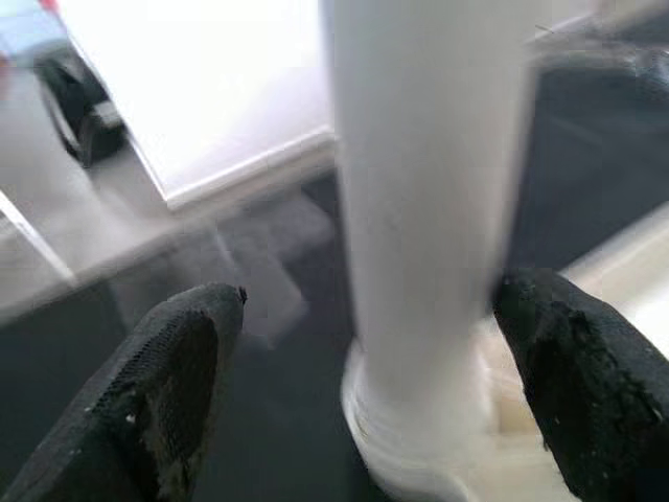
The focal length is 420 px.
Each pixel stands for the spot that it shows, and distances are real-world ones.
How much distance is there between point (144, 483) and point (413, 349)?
0.065 m

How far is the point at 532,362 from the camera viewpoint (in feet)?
0.263

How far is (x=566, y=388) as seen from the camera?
7.2 centimetres

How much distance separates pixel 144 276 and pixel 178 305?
0.754 ft

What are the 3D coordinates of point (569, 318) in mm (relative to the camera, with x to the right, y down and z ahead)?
(39, 12, 72)

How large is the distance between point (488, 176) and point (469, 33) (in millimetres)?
26

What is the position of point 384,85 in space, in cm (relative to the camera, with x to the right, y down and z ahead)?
(0.7, -2.7, 7.1)

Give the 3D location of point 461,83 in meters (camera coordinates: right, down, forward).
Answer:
(0.020, -0.027, 0.069)

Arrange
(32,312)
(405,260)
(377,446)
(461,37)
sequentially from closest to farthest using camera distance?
(461,37) < (405,260) < (377,446) < (32,312)

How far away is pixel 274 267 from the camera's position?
0.271 metres

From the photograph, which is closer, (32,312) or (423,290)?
(423,290)

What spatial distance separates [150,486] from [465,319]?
0.071m

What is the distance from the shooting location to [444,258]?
0.088m

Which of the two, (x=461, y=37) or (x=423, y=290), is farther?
(x=423, y=290)

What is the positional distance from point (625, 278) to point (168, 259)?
0.279 meters

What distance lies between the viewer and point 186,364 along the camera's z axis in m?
0.072

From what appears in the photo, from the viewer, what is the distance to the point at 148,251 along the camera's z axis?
30.5 centimetres

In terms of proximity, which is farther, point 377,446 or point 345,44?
point 377,446

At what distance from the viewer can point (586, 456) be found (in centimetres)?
6.7

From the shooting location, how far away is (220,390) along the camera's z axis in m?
0.084

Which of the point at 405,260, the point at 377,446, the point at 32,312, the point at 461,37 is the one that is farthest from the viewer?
the point at 32,312

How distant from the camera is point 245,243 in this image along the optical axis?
11.57 inches

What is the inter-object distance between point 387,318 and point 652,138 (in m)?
0.325
